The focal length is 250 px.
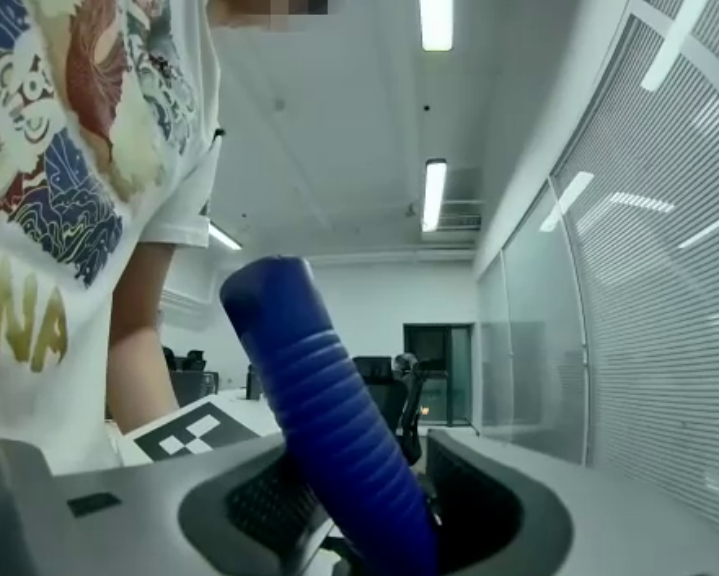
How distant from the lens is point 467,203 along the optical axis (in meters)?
3.33

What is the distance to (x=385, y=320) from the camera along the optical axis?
409.1cm

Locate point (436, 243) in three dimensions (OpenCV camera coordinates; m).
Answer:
(1.317, -0.775, 4.135)

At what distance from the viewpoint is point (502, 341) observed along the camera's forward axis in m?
2.58

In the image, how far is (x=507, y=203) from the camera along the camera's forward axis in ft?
7.94

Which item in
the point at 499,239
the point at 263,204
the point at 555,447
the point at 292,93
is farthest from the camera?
the point at 263,204

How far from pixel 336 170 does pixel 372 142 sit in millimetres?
696

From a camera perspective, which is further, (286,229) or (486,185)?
(286,229)

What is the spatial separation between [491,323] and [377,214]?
2.69 meters

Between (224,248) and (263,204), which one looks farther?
(224,248)

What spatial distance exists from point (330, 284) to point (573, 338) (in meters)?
3.69

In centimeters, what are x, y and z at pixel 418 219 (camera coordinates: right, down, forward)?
(102.6, -122.2, 424.2)

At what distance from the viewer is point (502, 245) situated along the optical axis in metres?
2.63

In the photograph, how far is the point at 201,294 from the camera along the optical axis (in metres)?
4.53

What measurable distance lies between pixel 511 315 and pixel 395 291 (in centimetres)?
206.9

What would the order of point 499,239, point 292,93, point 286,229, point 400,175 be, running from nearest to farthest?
point 292,93 < point 499,239 < point 400,175 < point 286,229

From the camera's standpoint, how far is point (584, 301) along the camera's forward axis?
3.748 ft

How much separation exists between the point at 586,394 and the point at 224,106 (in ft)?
13.22

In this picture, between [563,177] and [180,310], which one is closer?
[563,177]

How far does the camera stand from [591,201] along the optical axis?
105.8cm

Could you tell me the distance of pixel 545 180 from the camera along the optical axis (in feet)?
5.12

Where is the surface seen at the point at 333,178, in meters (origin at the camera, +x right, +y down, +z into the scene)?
(-0.395, -1.632, 3.557)

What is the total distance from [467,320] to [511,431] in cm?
207.5
